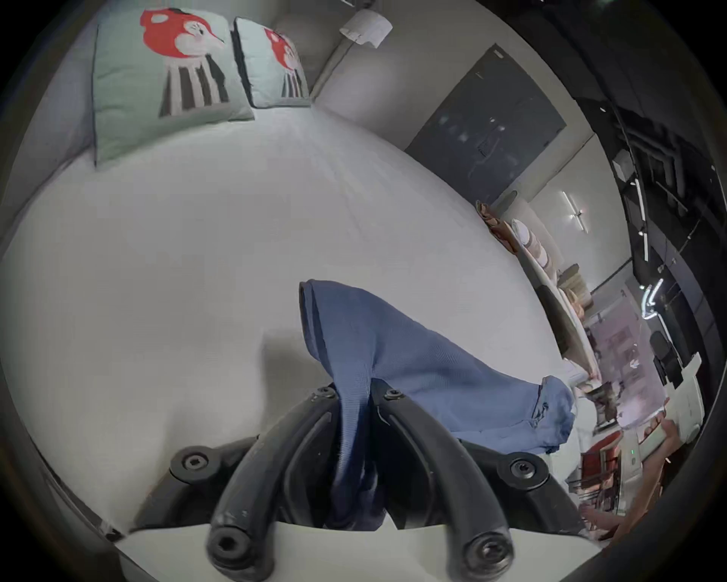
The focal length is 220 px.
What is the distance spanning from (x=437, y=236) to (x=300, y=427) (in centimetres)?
51.3

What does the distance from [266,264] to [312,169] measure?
0.276m

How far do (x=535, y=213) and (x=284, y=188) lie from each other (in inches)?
146.61

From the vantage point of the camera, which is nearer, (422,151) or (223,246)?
(223,246)

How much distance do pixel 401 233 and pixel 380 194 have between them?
0.460 feet

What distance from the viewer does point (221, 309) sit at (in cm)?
16.0

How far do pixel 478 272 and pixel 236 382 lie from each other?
570 millimetres

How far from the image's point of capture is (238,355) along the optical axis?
5.83 inches

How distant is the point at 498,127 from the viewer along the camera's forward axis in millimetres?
1827

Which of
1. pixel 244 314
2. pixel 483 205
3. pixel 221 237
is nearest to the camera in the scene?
pixel 244 314

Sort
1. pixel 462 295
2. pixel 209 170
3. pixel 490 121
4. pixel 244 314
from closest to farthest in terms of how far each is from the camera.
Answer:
pixel 244 314 → pixel 209 170 → pixel 462 295 → pixel 490 121

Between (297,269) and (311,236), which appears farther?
(311,236)

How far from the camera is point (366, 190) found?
0.443m

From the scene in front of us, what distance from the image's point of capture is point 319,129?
1.944 feet

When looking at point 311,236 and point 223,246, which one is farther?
point 311,236

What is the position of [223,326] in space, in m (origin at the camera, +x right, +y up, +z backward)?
(-0.117, -0.030, -0.154)

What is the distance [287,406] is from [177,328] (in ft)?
0.362

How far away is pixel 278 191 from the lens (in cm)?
28.7

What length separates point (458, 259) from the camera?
493 mm

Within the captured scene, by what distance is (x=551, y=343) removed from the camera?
2.170 ft

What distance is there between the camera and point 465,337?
32.3 centimetres

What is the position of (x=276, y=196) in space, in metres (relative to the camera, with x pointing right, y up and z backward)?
(-0.128, 0.137, -0.279)

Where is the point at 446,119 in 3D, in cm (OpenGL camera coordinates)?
(98.5, 205.3, -192.0)
